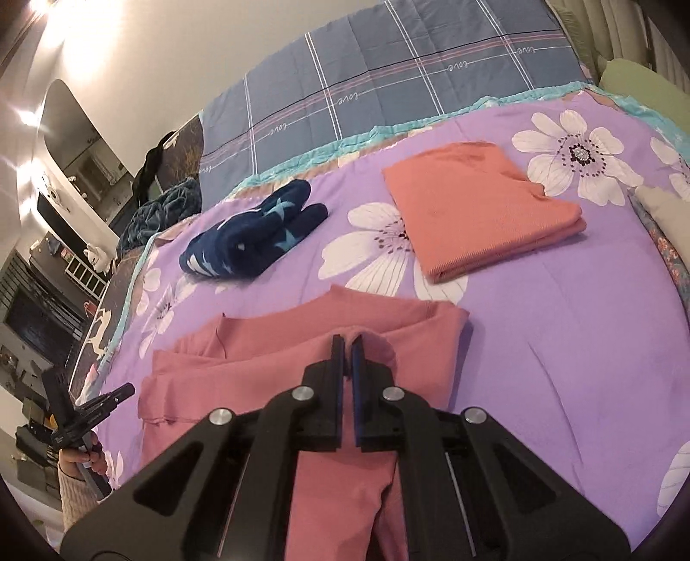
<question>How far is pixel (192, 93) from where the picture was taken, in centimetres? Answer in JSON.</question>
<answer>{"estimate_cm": 94.6}</answer>
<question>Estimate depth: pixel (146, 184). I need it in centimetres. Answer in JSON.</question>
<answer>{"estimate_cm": 113.6}</answer>
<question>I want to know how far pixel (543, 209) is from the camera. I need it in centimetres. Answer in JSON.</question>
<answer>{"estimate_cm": 22.1}</answer>
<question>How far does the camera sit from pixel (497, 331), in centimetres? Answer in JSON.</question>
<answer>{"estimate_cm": 17.4}</answer>
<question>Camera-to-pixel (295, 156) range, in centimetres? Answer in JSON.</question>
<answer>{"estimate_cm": 76.6}</answer>
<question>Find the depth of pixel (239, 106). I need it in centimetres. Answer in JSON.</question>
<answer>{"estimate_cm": 82.1}</answer>
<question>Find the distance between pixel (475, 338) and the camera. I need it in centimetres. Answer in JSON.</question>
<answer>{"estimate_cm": 17.9}</answer>
